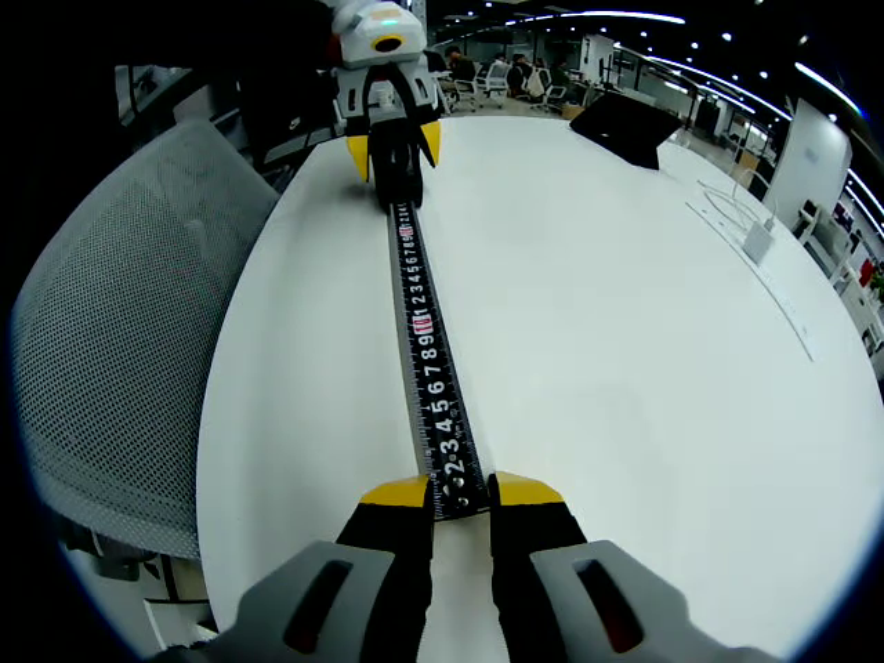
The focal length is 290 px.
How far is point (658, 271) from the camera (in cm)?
20.9
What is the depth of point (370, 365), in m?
0.17
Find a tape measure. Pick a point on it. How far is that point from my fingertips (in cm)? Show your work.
Where the fingertips would meet: pixel (462, 472), depth ≈ 12.5 cm
Tape measure: pixel (439, 424), depth ≈ 13.5 cm
Ahead = object depth - fingertip depth = 13.5 - 12.5 = 1.0 cm
Right of the fingertips ≈ -1.0 cm
Down from the fingertips ≈ -2.1 cm
Total distance = √(ahead² + right² + down²) = √(1.0² + (-1.0)² + (-2.1)²) = 2.5 cm
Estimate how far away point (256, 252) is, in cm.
24.7
